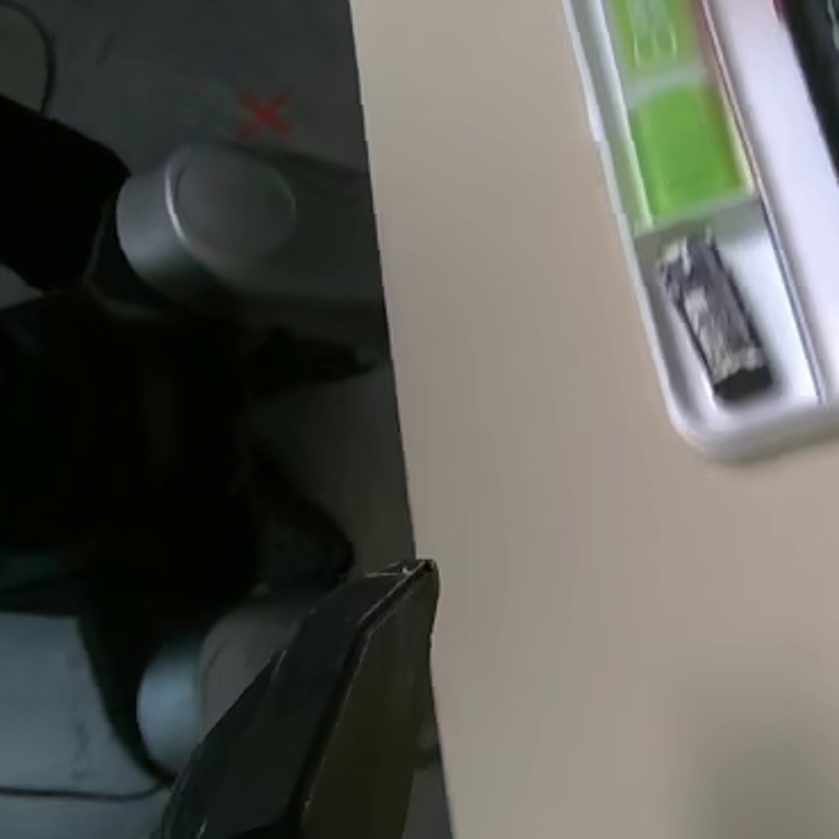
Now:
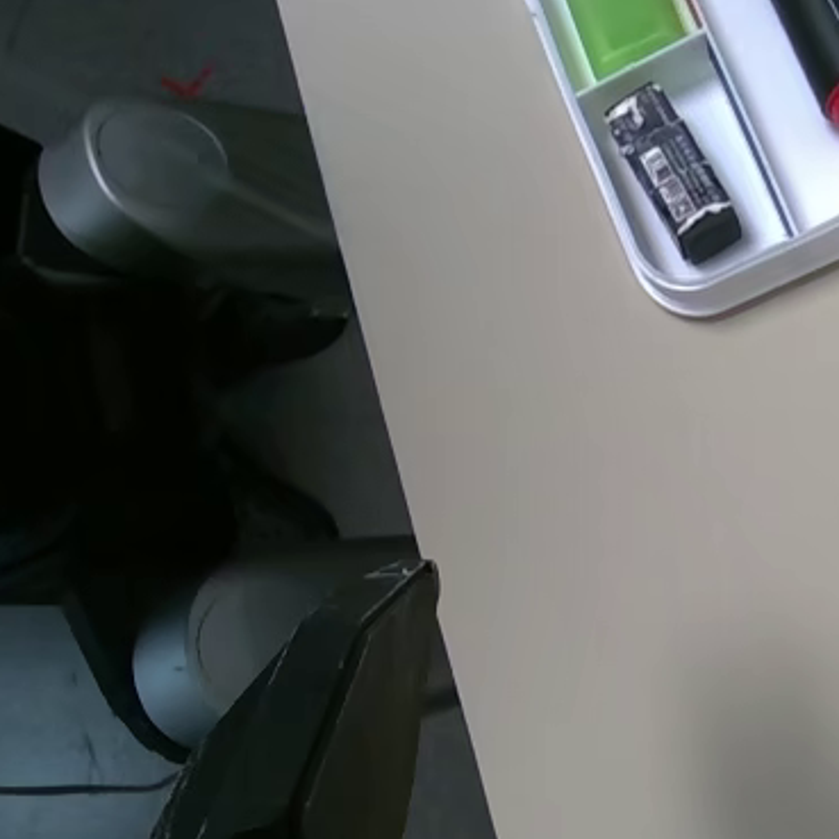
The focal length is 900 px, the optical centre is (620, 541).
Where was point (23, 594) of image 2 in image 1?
[43, 609]
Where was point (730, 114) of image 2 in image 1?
[777, 270]
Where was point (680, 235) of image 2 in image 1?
[714, 379]
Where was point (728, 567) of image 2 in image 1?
[724, 705]
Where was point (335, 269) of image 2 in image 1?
[379, 323]
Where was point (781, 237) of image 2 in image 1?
[810, 393]
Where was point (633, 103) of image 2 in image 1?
[684, 251]
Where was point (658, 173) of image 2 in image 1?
[699, 320]
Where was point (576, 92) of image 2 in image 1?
[631, 226]
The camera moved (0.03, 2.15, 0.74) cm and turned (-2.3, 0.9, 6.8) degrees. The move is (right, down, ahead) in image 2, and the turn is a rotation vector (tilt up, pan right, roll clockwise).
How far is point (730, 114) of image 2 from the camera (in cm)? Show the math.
In image 1: (777, 270)
Lens distortion: small
Corrected for the turn = (777, 270) rotated by (2.3, -0.9, -6.8) degrees = (729, 215)
Disparity in y = 215 - 114 = 101 px
Pixels from centre = 215 - 541 = -326 px
Depth = (focal length * move down - pixels from centre * move ahead) / disparity = (900 * 2.15 - (-326) * 0.74) / 101 = (1935 - (-241.24)) / 101 = 2176.24 / 101 = 21.5 cm
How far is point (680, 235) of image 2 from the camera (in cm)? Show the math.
In image 1: (714, 379)
Lens distortion: small
Corrected for the turn = (714, 379) rotated by (2.3, -0.9, -6.8) degrees = (678, 332)
Disparity in y = 332 - 235 = 97 px
Pixels from centre = 332 - 541 = -209 px
Depth = (focal length * move down - pixels from centre * move ahead) / disparity = (900 * 2.15 - (-209) * 0.74) / 97 = (1935 - (-154.66)) / 97 = 2089.66 / 97 = 21.5 cm
